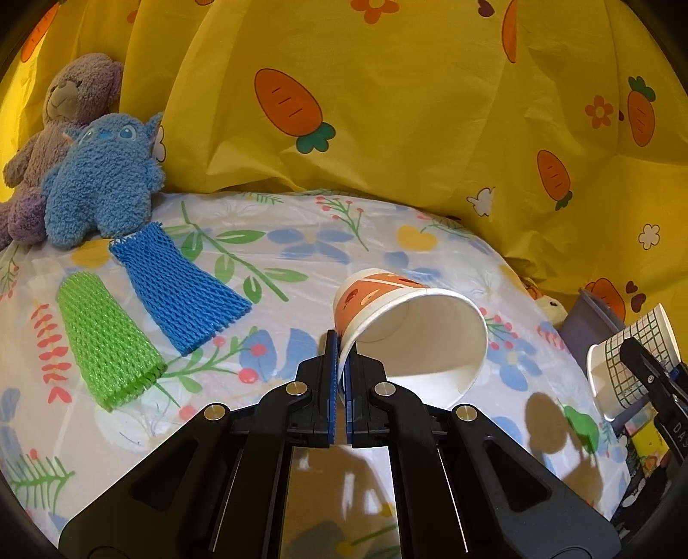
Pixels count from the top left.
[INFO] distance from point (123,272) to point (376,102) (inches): 15
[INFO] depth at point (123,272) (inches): 8
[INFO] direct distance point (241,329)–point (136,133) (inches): 13
